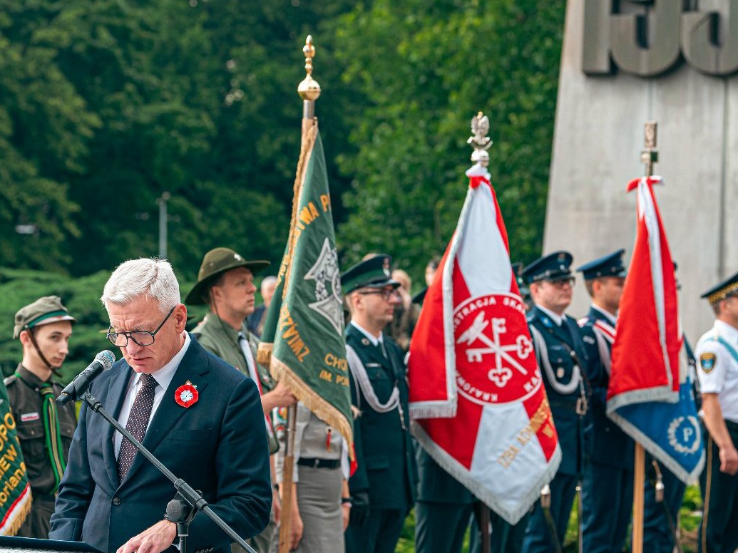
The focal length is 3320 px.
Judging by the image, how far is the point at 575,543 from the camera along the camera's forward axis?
21.1 m

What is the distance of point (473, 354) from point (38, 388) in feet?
8.76

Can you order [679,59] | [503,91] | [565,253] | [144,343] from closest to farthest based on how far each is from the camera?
[144,343], [565,253], [679,59], [503,91]

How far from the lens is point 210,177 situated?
3057 inches

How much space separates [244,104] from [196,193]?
9.39ft

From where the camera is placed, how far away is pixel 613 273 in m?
19.9

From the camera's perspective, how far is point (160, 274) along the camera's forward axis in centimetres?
919

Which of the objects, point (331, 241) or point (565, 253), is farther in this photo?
point (565, 253)

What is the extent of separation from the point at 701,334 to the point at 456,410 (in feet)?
72.6

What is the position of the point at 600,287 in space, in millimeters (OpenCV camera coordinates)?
(1382, 66, 19900)

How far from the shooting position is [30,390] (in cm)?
1523

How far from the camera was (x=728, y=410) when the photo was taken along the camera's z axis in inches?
850

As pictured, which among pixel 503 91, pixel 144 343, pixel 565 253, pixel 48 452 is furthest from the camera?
pixel 503 91

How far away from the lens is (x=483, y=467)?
16821mm

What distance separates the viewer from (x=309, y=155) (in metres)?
15.6

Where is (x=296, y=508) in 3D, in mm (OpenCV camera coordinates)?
(-330, 1054, 15080)

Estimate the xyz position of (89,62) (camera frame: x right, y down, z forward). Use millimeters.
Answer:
(-5721, -4386, 67930)

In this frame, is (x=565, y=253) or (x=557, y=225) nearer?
(x=565, y=253)

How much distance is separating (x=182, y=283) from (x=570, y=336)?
24.3 m

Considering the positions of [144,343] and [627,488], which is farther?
[627,488]

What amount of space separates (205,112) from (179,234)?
392cm

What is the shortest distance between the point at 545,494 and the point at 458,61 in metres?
42.8

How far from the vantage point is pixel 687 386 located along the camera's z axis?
20110mm
